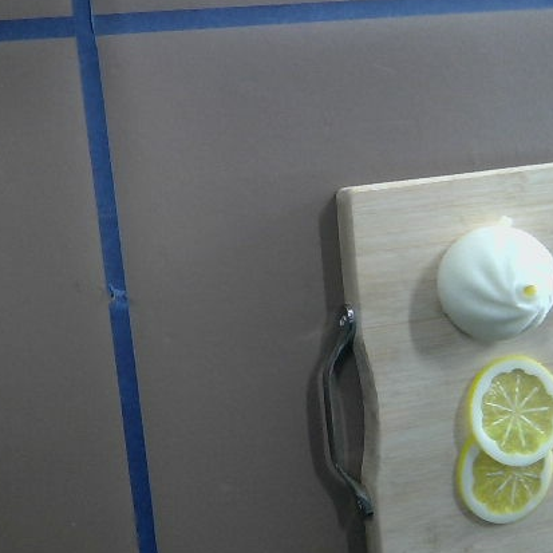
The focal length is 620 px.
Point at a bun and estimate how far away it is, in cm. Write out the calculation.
Pixel: (496, 280)
Edges: (442, 310), (550, 253)
Apparent size = √((550 - 442)² + (310 - 253)²) = 122 px
Real size ≈ 6.0 cm
Depth = focal length × real size / apparent size = 620 × 6.0 / 122 = 30.5 cm
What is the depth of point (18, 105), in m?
0.301
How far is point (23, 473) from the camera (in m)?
0.315
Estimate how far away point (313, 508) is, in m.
0.343
